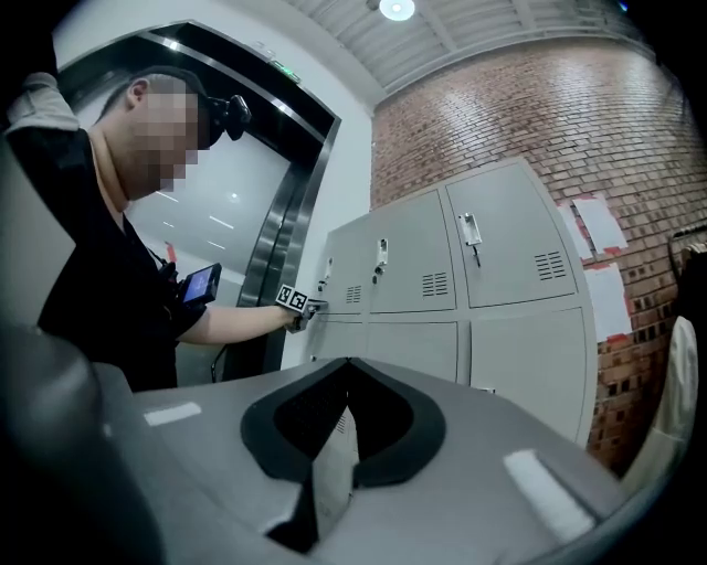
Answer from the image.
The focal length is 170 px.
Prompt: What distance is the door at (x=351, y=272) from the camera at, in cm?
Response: 65.3 cm

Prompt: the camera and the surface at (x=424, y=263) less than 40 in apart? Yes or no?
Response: Yes

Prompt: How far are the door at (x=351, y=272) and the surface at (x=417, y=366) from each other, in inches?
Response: 16.1 in

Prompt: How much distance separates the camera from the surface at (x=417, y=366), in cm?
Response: 37.2 cm

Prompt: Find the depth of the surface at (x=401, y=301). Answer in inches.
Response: 18.4 in

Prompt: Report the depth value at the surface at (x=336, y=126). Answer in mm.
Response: 1192 mm

